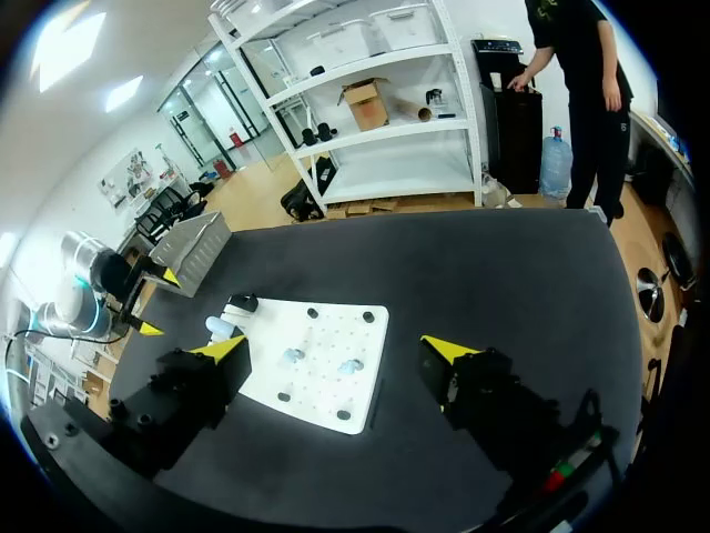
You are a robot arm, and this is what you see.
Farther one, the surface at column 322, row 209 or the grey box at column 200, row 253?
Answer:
the surface at column 322, row 209
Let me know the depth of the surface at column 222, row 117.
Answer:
3.3 metres
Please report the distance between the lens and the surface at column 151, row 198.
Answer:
3.0 metres
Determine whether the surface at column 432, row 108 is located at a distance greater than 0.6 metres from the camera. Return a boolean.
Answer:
true
